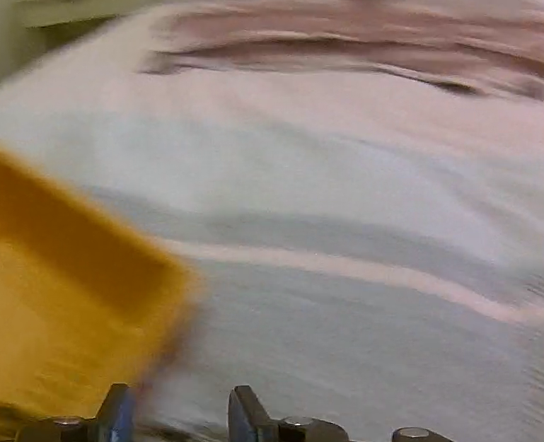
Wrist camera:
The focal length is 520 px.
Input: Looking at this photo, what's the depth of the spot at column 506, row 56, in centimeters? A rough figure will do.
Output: About 75 cm.
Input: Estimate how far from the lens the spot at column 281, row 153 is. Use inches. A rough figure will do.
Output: 23 in, roughly.
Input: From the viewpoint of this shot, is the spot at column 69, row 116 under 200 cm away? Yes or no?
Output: Yes.
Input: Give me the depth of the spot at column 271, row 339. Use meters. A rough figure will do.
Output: Depth: 0.34 m.
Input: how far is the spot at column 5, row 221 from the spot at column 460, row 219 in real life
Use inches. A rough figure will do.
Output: I get 15 in.
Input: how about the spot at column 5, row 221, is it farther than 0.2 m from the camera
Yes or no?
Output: Yes.
